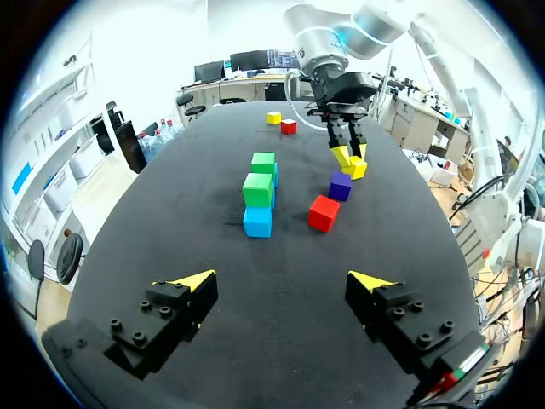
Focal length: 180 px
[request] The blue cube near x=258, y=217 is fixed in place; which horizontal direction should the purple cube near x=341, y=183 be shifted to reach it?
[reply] left
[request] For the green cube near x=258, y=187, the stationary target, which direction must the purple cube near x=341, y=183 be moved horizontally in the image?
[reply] left
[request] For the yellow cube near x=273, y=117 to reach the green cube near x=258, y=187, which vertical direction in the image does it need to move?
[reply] down
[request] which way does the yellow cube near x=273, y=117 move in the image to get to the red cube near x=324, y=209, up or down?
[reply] down
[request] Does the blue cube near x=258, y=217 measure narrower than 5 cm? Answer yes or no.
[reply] yes
